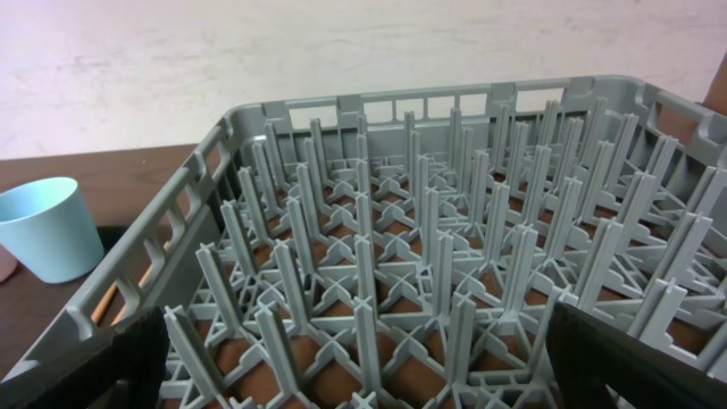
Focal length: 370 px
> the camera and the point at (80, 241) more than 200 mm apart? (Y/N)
Y
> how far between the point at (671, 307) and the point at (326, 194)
About 327 mm
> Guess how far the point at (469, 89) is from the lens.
About 440 mm
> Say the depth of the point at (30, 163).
About 617 mm
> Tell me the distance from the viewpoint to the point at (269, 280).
About 326 mm
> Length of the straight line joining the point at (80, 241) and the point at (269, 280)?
About 189 mm
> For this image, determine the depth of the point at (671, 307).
About 190 mm
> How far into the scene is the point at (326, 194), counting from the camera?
About 439 mm
